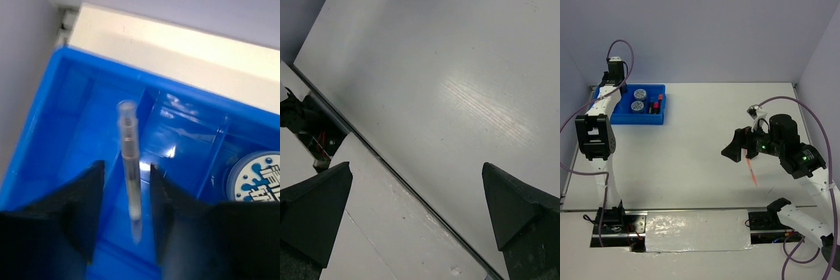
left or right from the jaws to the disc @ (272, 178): right
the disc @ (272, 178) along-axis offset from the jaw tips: 0.7 cm
